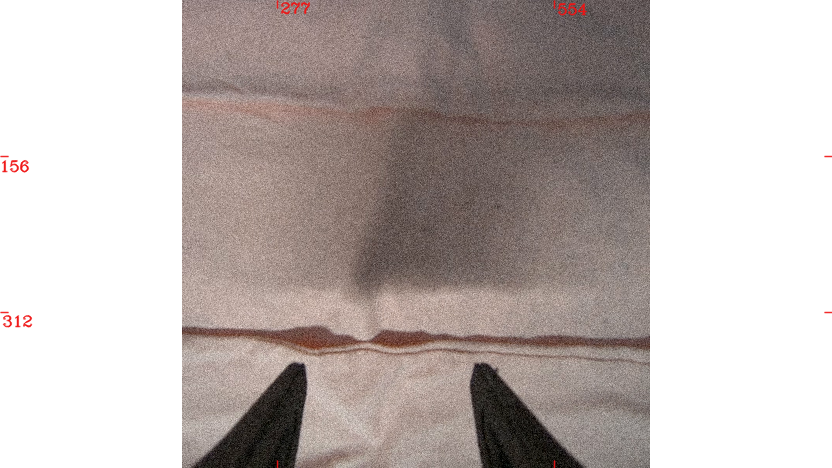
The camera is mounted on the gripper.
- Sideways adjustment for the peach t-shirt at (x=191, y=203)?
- left by 3.8 inches
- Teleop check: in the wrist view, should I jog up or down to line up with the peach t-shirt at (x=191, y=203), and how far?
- up by 1.6 inches
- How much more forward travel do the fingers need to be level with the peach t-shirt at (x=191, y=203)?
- 2.3 inches
